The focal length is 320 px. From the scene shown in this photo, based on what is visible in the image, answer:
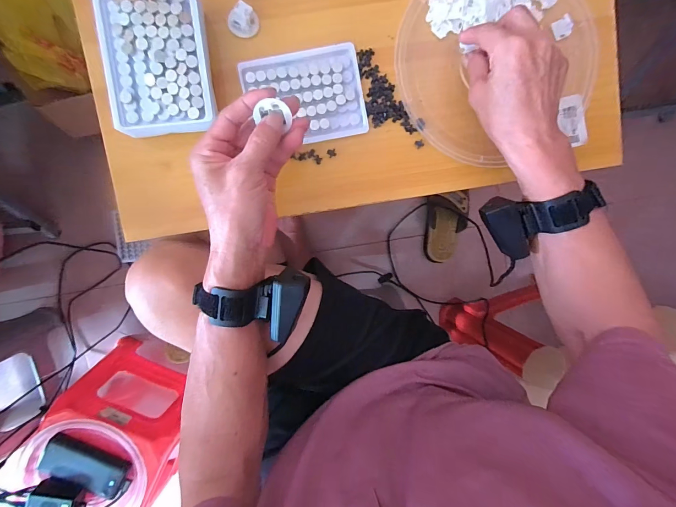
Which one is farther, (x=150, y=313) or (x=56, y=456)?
(x=56, y=456)

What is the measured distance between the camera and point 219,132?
0.265 metres

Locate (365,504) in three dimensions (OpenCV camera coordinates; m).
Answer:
(0.020, 0.194, 0.246)

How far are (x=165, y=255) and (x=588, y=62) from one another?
0.504m

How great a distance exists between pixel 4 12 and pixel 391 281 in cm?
90.6

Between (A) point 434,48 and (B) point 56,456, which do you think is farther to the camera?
(B) point 56,456

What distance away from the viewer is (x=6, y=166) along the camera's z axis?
2.122 ft

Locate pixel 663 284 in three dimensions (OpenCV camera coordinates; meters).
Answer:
(0.939, 0.089, 0.967)

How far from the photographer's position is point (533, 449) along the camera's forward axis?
0.763 feet

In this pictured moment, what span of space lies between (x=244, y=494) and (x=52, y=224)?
804mm

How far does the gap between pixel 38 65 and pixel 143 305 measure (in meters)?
0.617

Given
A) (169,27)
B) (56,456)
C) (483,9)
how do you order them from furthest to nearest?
(56,456), (483,9), (169,27)

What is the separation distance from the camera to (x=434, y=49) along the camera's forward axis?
0.364 meters

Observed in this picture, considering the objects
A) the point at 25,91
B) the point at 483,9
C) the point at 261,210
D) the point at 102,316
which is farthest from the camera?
the point at 102,316

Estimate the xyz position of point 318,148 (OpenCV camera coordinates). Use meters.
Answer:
(-0.023, -0.120, 0.365)

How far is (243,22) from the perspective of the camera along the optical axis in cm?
33.4

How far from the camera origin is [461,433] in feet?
0.900

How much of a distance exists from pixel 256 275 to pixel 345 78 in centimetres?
23.6

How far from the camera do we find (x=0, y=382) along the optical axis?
72.8 cm

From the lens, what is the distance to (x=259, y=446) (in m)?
0.314

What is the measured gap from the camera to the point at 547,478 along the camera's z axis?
20.8 cm

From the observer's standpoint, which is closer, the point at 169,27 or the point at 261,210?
the point at 261,210

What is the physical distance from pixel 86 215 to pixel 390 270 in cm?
81.1
